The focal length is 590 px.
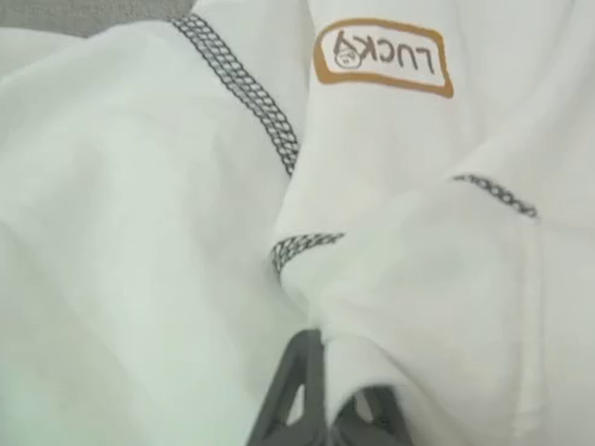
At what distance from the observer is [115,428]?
0.114 meters

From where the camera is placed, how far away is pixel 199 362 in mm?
117

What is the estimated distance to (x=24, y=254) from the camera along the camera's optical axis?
123 millimetres

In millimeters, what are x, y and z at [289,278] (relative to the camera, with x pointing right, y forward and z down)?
(-2, 119, 11)

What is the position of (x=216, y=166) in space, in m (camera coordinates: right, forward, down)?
(-0.019, 0.138, -0.012)

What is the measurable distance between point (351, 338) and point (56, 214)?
7.2 cm

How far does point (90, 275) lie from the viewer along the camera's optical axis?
12.6cm

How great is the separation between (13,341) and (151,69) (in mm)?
74

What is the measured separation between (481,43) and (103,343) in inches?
5.59

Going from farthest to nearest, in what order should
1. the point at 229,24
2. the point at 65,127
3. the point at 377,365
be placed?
the point at 229,24 > the point at 65,127 > the point at 377,365

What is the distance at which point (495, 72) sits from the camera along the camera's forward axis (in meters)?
0.181

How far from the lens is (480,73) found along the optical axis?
179 millimetres

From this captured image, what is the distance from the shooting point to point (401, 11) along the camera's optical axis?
0.563 feet

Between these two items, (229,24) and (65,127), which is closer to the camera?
(65,127)

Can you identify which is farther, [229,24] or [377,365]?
[229,24]

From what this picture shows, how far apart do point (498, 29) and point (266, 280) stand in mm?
122

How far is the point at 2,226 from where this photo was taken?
0.406ft

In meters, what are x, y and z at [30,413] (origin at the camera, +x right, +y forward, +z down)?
(-0.049, 0.111, 0.035)

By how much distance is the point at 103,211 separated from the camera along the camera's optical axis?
0.132 meters

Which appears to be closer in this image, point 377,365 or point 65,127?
point 377,365

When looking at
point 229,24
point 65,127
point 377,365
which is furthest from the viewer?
point 229,24
